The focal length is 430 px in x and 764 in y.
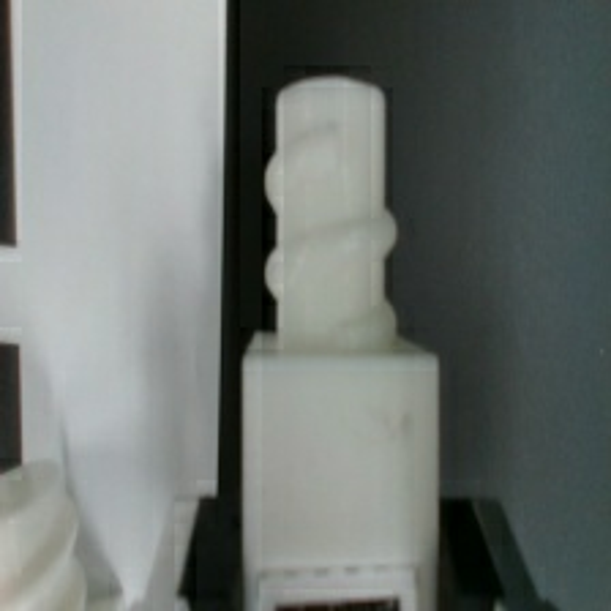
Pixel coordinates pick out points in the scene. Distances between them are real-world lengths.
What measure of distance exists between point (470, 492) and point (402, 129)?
0.191 ft

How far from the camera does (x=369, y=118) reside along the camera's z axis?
0.073m

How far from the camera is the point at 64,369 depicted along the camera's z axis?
110 millimetres

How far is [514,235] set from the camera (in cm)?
11.2

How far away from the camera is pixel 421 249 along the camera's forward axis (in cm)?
11.1

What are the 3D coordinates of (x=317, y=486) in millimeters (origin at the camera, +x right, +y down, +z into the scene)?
(1, 17, 68)

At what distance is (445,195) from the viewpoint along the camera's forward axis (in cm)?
11.0

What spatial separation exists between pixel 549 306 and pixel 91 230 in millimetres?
118

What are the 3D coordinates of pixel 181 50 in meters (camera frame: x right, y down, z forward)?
(-0.031, -0.034, 0.104)

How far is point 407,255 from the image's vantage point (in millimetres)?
111

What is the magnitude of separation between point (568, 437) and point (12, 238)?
147 mm

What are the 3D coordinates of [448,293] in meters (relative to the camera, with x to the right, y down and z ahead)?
(0.036, -0.001, 0.112)

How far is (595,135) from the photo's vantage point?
0.110 meters

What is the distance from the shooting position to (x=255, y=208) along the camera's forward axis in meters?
0.108

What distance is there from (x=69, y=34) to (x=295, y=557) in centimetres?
8.7

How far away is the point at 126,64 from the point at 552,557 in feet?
0.439

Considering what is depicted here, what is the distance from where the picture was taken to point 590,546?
0.120 meters
